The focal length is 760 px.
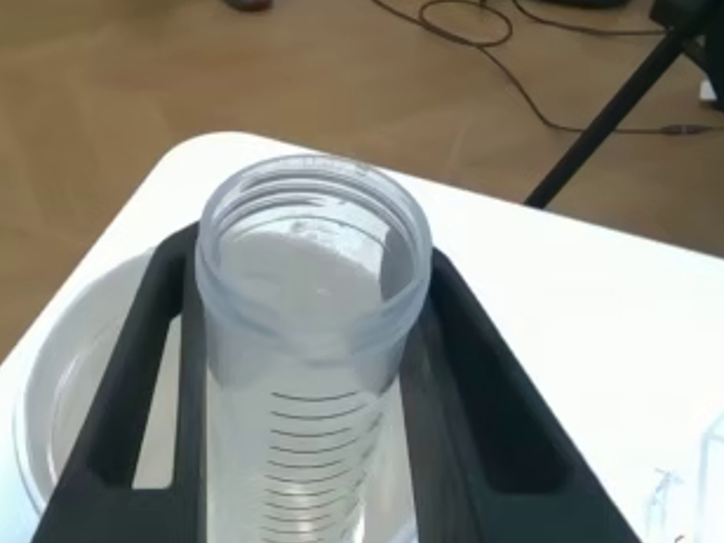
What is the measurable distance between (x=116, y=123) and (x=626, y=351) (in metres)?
1.31

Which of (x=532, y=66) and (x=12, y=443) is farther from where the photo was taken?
(x=532, y=66)

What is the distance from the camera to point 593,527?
0.08 meters

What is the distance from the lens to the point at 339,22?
1653mm

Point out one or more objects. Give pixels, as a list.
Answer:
- tube (309, 374)

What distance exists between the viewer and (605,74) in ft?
5.20

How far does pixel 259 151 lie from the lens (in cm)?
30.4

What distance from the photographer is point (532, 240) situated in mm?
281

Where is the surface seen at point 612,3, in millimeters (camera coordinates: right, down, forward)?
(516, -566, 1727)

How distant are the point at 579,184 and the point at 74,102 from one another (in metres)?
0.95

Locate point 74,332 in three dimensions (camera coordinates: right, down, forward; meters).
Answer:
(-0.050, 0.011, 0.126)

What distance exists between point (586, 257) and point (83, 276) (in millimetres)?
174

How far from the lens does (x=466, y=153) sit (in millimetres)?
1404

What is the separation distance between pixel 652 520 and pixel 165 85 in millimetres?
1414

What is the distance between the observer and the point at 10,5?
164.2 cm

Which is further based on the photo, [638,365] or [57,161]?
[57,161]

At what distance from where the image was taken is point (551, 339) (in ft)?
0.83
